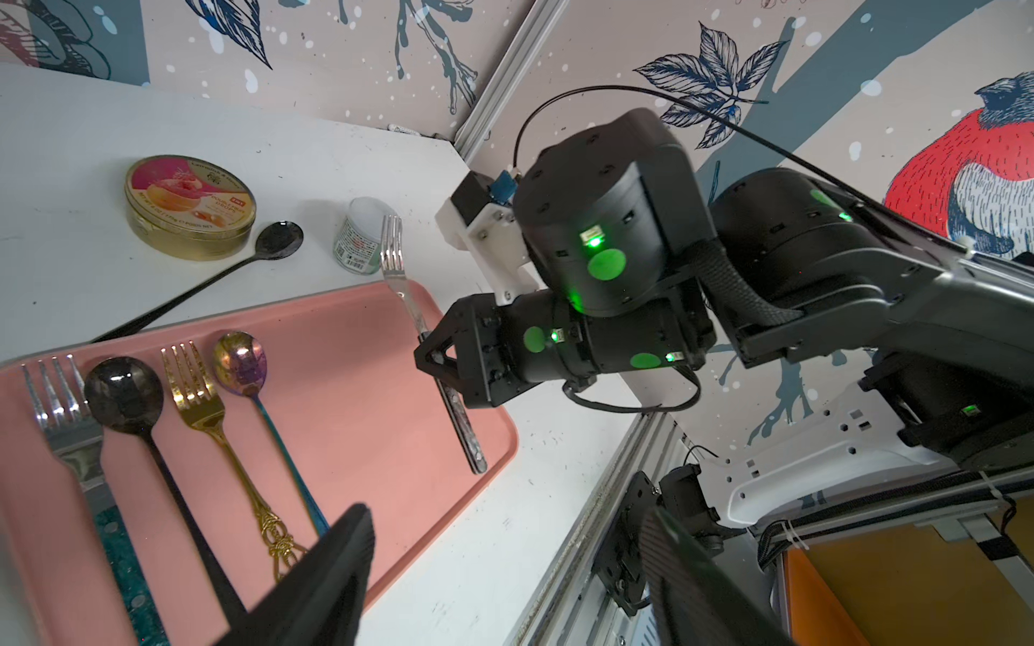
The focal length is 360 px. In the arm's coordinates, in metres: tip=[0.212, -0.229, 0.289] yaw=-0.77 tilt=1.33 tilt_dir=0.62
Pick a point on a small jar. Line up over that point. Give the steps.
Small jar: pixel (360, 237)
Going straight down, the gripper lands at: (278, 644)
Gap right in the picture ≈ -0.065 m, after correcting for the viewing angle (in raw pixels, the point is right of the landing spot)
Gap up in the picture ≈ 0.339 m
Picture right, in the arm's axes = (cos(yaw), sin(yaw)) = (cos(-0.77), sin(-0.77)) = (0.718, -0.696)
Picture up, in the arm's axes = (-sin(yaw), cos(yaw)) = (0.696, 0.718)
Move = gap right × picture right + gap up × picture up = -0.065 × (0.718, -0.696) + 0.339 × (0.696, 0.718) = (0.189, 0.289) m
Target = tip + move = (0.212, -0.229) + (0.189, 0.289) = (0.401, 0.060) m
Length of the move = √(0.189² + 0.289²) = 0.345 m
Lined up to begin with (within 0.02 m)? 0.345 ≥ 0.02, so no
